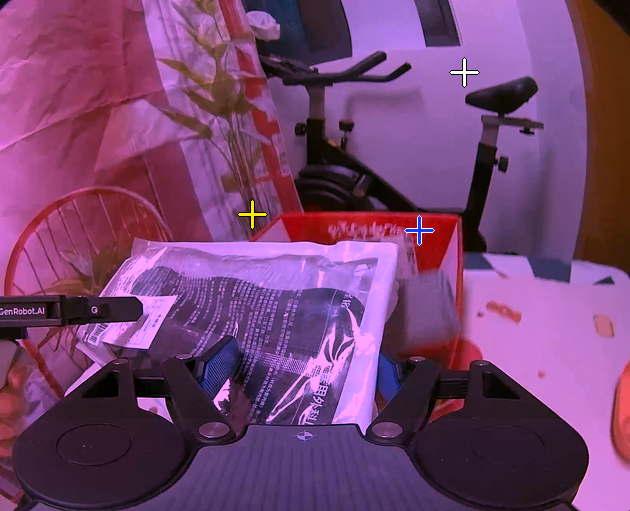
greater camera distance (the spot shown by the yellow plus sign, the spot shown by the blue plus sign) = the spot shown by the yellow plus sign
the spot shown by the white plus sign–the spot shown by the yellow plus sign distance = 945 millimetres
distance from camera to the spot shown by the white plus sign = 767 millimetres
